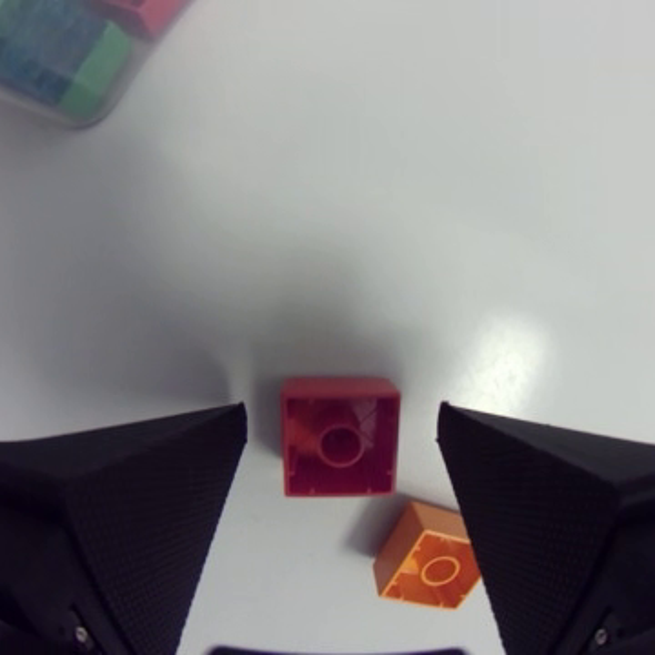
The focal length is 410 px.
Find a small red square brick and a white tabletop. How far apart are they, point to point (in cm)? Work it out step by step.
Small red square brick: pixel (339, 446), depth ≈ 11.1 cm
White tabletop: pixel (512, 217), depth ≈ 13.1 cm
Gap in the image plane ≈ 9.1 cm
Depth gap = 13.1 − 11.1 = 2.0 cm
Distance = √(gap in the image plane² + depth gap²) = √(9.1² + 2.0²) = 9.3 cm
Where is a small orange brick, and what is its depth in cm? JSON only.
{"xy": [430, 550], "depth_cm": 11.8}
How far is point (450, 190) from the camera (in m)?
0.129
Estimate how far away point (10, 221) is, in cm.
11.8
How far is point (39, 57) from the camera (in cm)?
7.2
